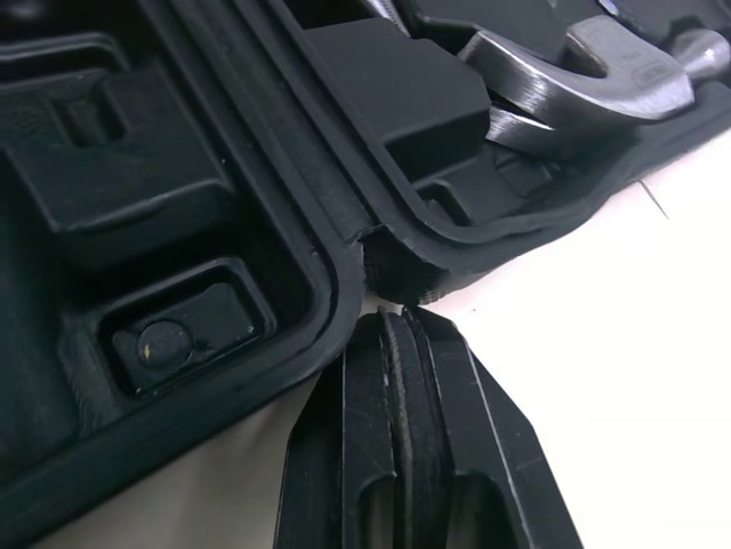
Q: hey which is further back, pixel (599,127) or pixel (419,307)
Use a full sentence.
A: Of the two, pixel (599,127) and pixel (419,307), the farther is pixel (599,127).
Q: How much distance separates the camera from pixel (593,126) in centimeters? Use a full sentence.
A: The depth at pixel (593,126) is 12.1 cm.
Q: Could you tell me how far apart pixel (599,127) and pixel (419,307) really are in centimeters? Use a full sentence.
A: The 3D distance between pixel (599,127) and pixel (419,307) comes to 7.6 cm.
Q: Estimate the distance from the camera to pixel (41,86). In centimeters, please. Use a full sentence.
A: From where the picture was taken, pixel (41,86) is about 8.6 cm away.
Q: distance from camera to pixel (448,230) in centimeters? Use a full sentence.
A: Pixel (448,230) is at a depth of 8.4 cm.
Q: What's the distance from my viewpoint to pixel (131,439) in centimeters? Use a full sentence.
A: Pixel (131,439) lies at roughly 5.8 cm from the camera.
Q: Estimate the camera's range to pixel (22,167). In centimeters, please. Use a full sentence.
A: The distance from the camera to pixel (22,167) is 7.5 cm.
